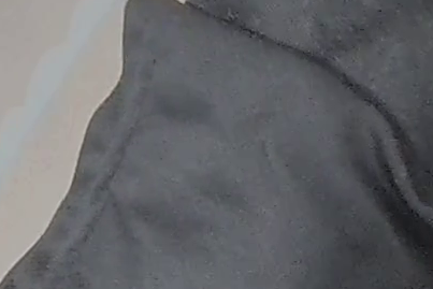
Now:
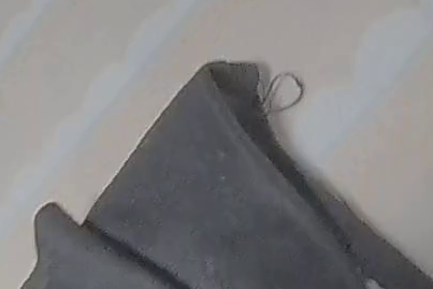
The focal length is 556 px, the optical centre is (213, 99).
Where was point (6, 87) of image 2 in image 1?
out of view
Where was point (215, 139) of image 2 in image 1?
out of view
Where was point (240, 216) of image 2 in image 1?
out of view
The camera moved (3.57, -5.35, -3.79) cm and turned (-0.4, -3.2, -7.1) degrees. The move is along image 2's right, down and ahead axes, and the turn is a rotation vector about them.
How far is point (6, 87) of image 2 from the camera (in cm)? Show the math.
Match in image 1: out of view, so can't triangulate
Estimated depth ≈ 25.7 cm
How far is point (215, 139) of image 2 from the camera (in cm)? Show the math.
Match in image 1: out of view, so can't triangulate
Estimated depth ≈ 15.5 cm
